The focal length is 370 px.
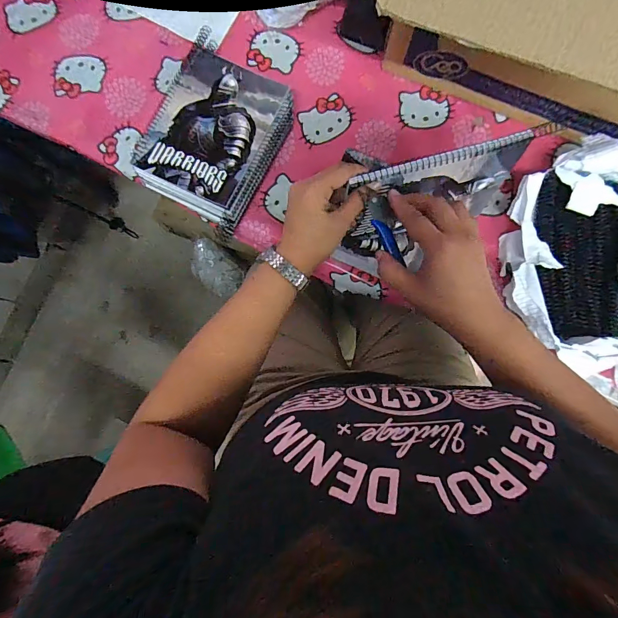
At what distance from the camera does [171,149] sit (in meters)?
0.510

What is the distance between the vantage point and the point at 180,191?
50.8cm

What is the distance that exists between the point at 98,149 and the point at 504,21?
1.813ft

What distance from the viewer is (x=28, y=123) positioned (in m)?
0.578

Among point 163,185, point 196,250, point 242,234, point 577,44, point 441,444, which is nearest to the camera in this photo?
point 441,444

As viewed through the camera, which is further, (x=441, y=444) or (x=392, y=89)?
(x=392, y=89)

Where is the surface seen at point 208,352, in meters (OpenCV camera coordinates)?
(-0.093, 0.040, 0.344)

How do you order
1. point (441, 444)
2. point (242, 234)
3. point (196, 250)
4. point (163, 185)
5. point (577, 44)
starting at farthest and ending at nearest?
point (196, 250)
point (242, 234)
point (163, 185)
point (577, 44)
point (441, 444)

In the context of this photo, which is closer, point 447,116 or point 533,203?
point 533,203

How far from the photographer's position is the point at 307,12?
585mm

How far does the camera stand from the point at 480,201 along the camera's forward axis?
1.640ft

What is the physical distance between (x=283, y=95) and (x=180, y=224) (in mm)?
863

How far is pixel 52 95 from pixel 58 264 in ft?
2.470

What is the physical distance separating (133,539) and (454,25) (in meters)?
0.451

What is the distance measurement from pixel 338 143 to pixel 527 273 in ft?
1.115

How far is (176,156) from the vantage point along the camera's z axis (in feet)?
1.667

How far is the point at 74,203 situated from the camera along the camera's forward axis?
1.169 metres

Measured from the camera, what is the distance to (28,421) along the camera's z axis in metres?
1.172

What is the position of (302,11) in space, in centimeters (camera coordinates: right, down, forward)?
(-1.0, -46.7, 58.1)

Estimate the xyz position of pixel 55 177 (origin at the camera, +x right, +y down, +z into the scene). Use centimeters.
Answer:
(-74.8, -38.7, 109.2)

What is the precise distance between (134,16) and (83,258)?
83.4 centimetres

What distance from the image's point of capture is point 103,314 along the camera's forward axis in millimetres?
1250

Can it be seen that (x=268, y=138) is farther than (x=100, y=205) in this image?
No
